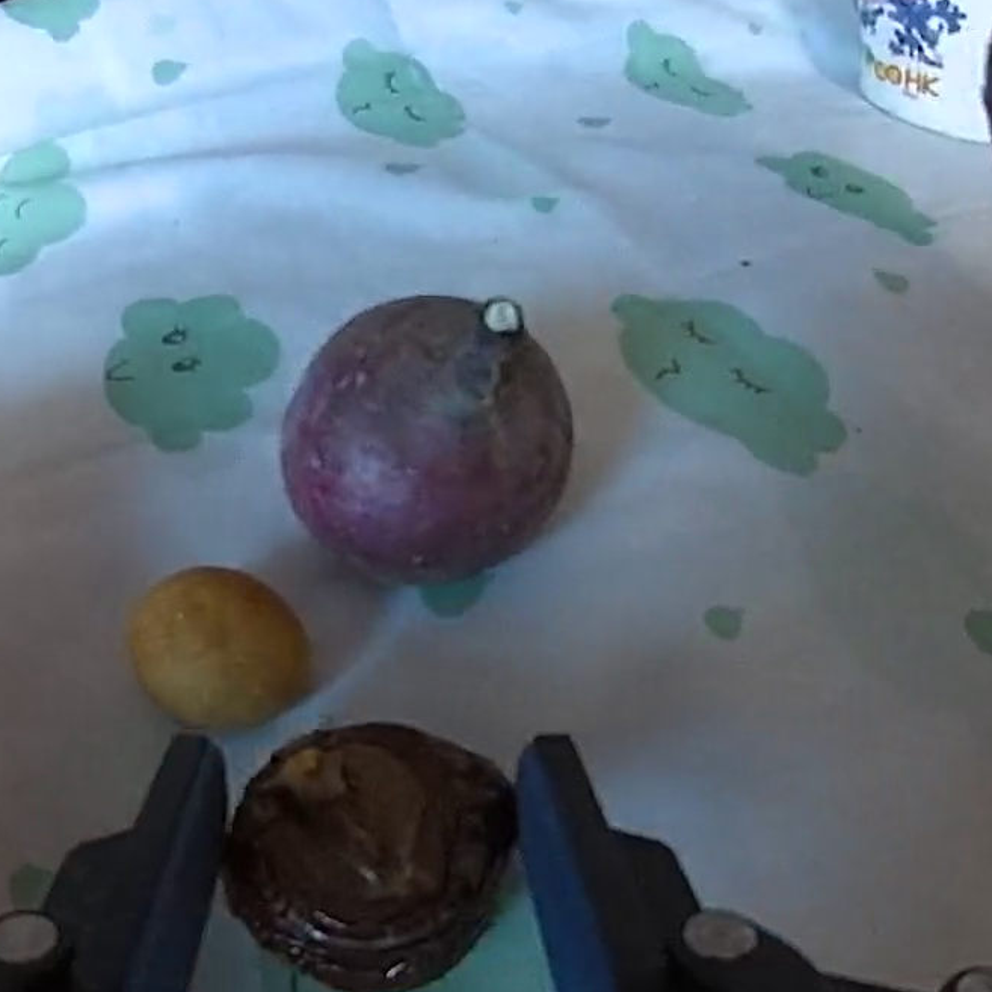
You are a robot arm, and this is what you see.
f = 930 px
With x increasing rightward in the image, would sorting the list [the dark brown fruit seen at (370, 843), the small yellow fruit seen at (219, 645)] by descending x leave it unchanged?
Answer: yes
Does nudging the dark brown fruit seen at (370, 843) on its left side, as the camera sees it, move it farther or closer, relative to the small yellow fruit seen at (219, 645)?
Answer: farther
